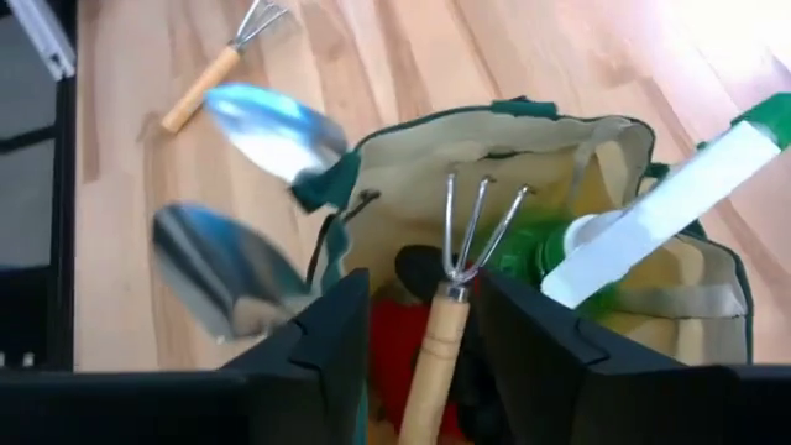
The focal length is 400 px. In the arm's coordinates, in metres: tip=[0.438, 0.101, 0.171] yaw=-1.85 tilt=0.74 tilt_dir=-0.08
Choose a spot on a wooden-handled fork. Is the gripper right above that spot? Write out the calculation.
Wooden-handled fork: pixel (456, 267)
Spot straight below the gripper: (446, 319)
Gap right in the picture ≈ 0.005 m
Gap up in the picture ≈ 0.021 m
Picture right, in the arm's axes = (cos(yaw), sin(yaw)) = (cos(-1.85), sin(-1.85)) = (-0.276, -0.961)
Picture up, in the arm's axes = (-sin(yaw), cos(yaw)) = (0.961, -0.276)
Move = gap right × picture right + gap up × picture up = 0.005 × (-0.276, -0.961) + 0.021 × (0.961, -0.276) = (0.019, -0.011) m
Target = tip + move = (0.438, 0.101) + (0.019, -0.011) = (0.457, 0.090) m
Distance to move = √(0.019² + (-0.011)²) = 0.022 m
Lined up (within 0.02 m)? 0.022 ≥ 0.02, so no
